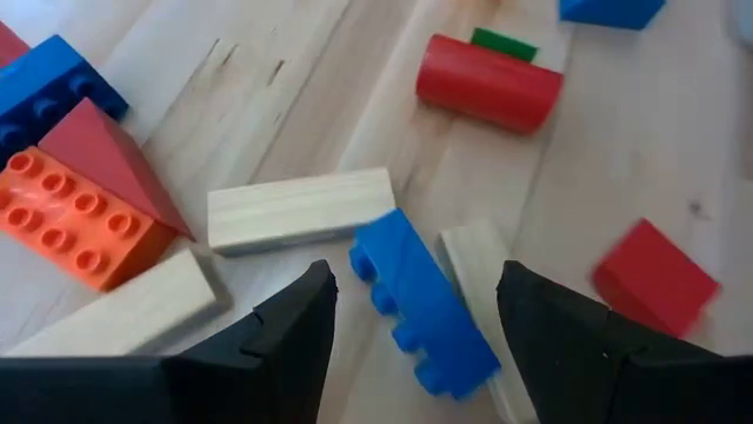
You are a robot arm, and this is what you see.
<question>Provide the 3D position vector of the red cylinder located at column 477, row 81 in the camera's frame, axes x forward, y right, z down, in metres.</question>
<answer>[0.170, 0.043, -0.060]</answer>
